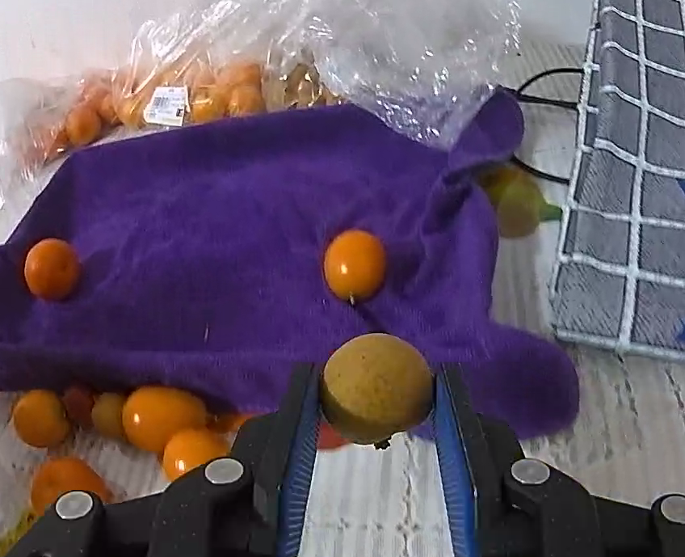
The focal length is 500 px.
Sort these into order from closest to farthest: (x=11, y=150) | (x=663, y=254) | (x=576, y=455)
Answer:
(x=576, y=455) → (x=663, y=254) → (x=11, y=150)

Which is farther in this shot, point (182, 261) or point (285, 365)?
point (182, 261)

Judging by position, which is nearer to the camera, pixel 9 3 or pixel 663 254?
pixel 663 254

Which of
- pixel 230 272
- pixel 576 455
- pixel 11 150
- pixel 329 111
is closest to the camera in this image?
pixel 576 455

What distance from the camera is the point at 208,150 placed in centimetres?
36.5

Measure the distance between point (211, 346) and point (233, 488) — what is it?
192 millimetres

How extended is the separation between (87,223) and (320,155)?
197 mm

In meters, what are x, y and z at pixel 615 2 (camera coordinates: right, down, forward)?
(0.199, -0.203, 0.286)

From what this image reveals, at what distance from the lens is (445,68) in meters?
0.299

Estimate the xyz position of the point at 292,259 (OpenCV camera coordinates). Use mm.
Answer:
(-29, -11, 287)

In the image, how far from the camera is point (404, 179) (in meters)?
0.317

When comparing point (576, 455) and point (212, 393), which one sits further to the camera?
point (212, 393)

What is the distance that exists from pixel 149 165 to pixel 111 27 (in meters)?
0.245

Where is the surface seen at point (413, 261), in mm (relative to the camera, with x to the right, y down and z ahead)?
(38, -9, 265)

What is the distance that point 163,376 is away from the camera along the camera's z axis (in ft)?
0.722

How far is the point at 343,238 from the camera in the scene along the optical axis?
9.92 inches

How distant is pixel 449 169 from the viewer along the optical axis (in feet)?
0.796

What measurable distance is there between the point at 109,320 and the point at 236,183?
0.135 m

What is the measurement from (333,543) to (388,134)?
24.8 cm

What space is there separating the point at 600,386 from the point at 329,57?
286 millimetres

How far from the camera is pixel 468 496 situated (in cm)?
7.5

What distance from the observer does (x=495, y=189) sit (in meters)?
0.303

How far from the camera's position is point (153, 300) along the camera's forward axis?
0.958 ft
